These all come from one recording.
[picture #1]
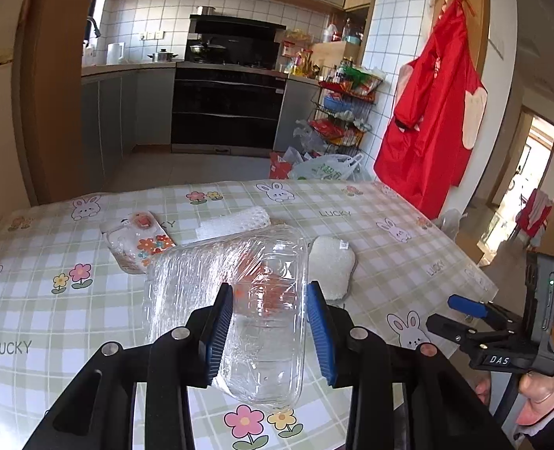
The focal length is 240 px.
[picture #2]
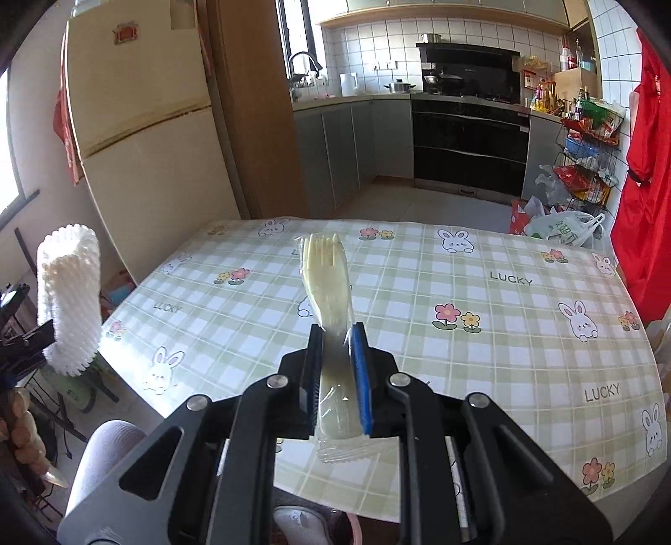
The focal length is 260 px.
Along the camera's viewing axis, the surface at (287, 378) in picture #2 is 8.3 cm out.
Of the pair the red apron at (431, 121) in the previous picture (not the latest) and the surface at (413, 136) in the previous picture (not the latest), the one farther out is the surface at (413, 136) in the previous picture (not the latest).
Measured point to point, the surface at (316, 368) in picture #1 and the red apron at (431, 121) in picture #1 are 89.9 cm apart.
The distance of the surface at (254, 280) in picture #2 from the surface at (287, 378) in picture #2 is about 44.9 cm.
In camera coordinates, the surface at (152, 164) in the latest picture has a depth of 57.4 cm.
